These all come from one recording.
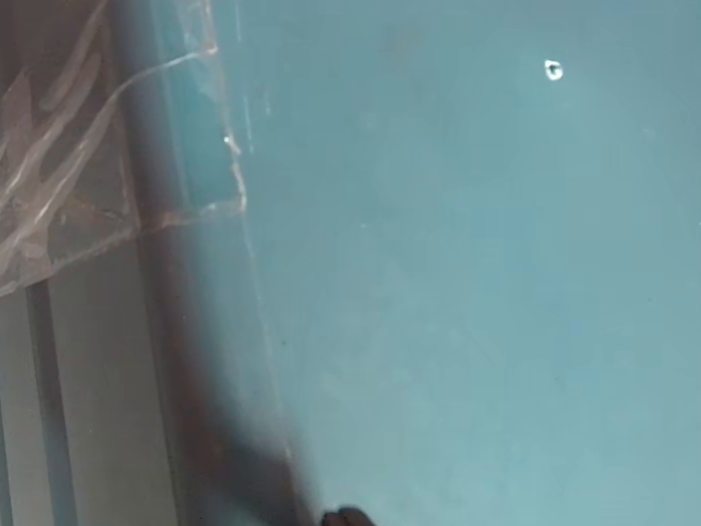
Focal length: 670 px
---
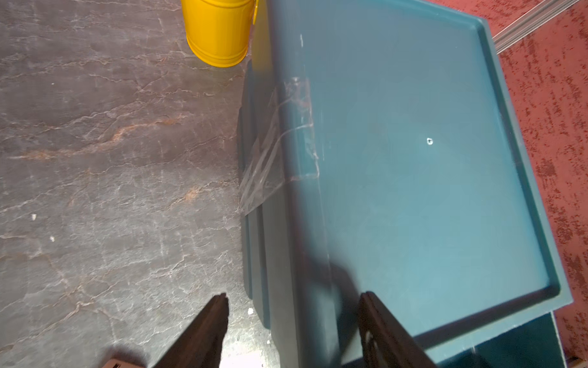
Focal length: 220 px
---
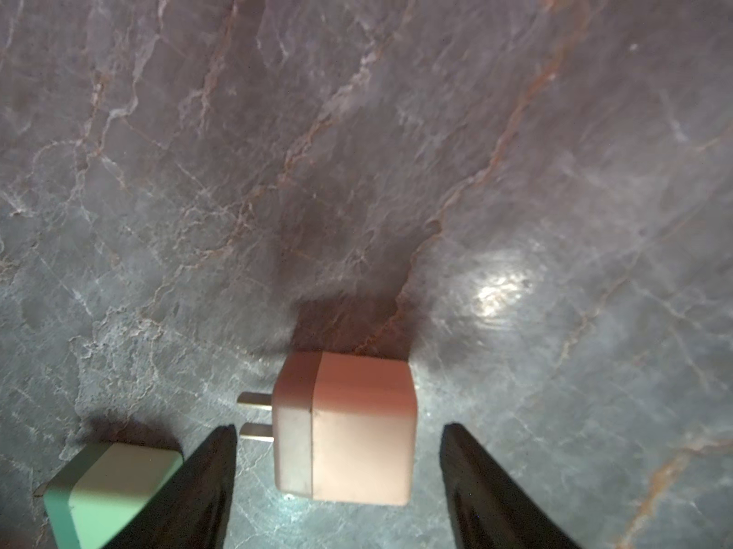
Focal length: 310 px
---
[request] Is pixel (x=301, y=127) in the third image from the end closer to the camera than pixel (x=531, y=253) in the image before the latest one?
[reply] yes
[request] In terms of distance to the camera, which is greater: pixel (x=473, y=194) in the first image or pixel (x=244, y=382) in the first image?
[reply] pixel (x=473, y=194) in the first image
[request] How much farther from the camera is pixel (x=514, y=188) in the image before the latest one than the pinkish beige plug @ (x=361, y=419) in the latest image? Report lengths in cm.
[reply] 5.8 centimeters
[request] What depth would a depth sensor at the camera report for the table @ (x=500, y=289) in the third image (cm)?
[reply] 11.0 centimeters
